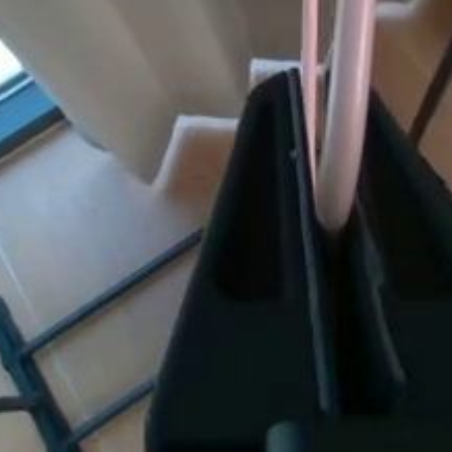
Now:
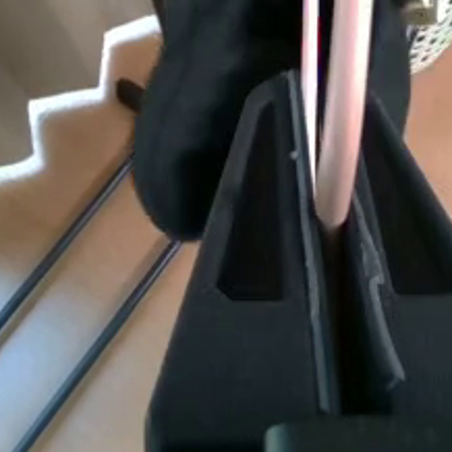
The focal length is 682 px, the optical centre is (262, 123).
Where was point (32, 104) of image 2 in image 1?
[254, 63]
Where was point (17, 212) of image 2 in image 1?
[208, 158]
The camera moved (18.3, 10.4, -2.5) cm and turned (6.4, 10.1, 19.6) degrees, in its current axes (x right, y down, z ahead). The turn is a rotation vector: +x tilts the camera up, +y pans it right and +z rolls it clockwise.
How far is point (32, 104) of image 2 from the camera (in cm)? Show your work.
Same point in image 1: (254, 63)
Lens distortion: small
Corrected for the turn = (254, 63) rotated by (-6.4, -10.1, -19.6) degrees = (128, 165)
Parallax in x = 128 - 32 = 96 px
Pixels from centre = 128 - 262 = -134 px
Depth = (focal length * move right - pixels from centre * move ahead) / parallax = (682 * 18.3 - (-134) * (-2.5)) / 96 = (12480.6 - 335) / 96 = 12145.6 / 96 = 126.5 cm
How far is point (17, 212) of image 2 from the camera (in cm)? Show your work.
Same point in image 1: (208, 158)
Lens distortion: small
Corrected for the turn = (208, 158) rotated by (-6.4, -10.1, -19.6) degrees = (114, 274)
Parallax in x = 114 - 17 = 97 px
Pixels from centre = 114 - 262 = -148 px
Depth = (focal length * move right - pixels from centre * move ahead) / parallax = (682 * 18.3 - (-148) * (-2.5)) / 97 = (12480.6 - 370) / 97 = 12110.6 / 97 = 124.9 cm
